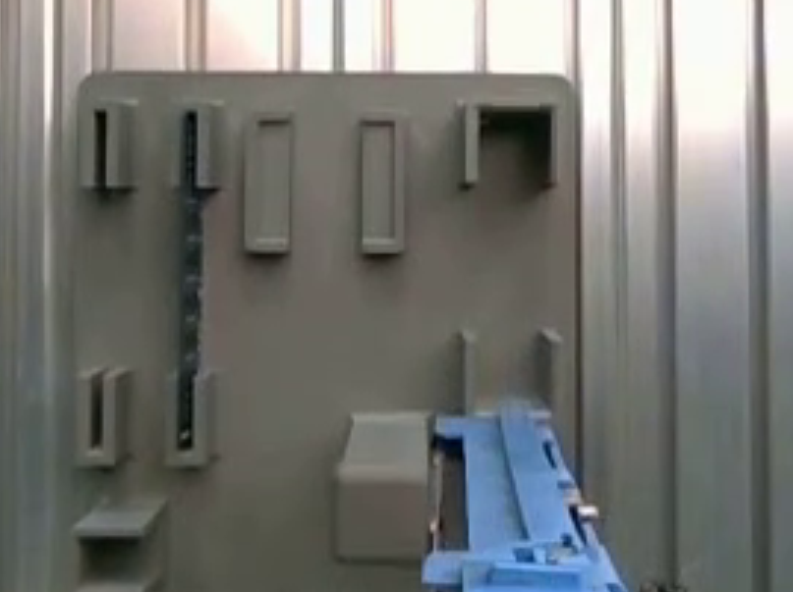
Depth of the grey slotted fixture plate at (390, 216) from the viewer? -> 47.4 centimeters
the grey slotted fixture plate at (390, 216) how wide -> 20.5 centimeters
